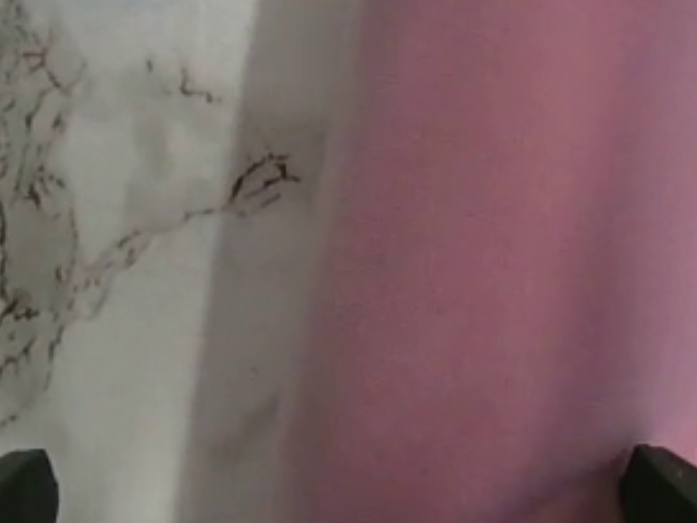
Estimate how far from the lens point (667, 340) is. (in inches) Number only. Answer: 5.7
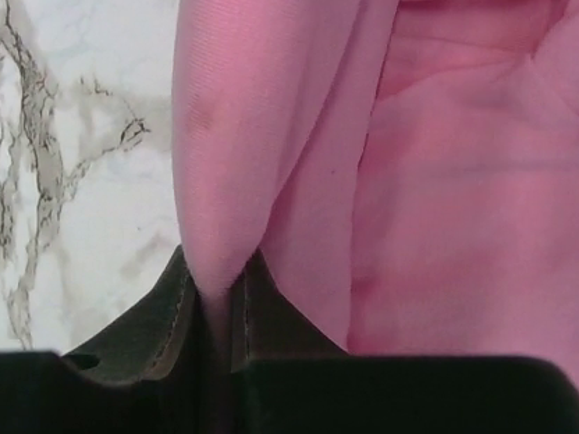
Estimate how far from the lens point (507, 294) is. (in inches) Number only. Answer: 6.2
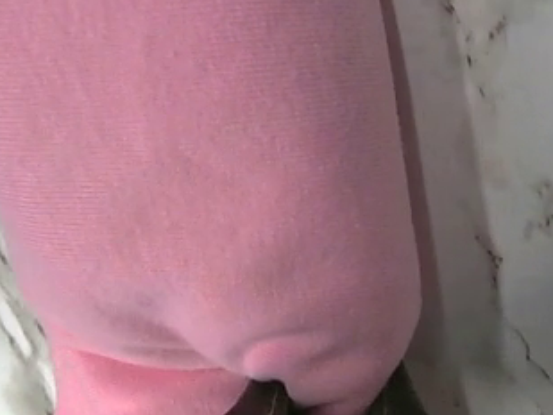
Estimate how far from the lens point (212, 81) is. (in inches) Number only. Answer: 4.4
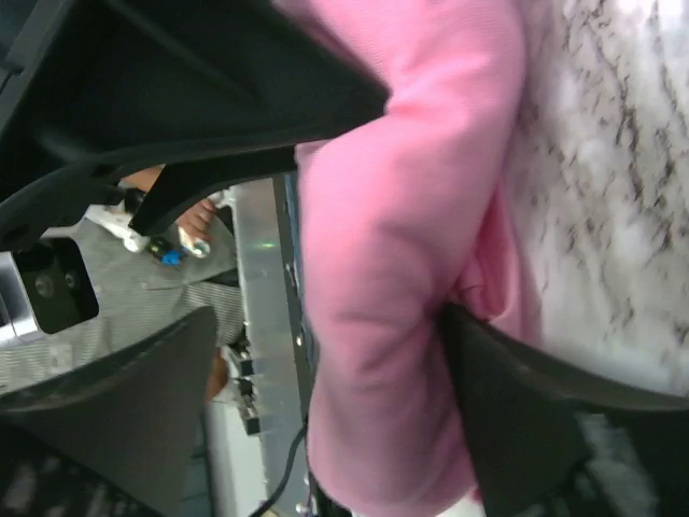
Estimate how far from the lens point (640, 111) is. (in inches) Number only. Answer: 3.5
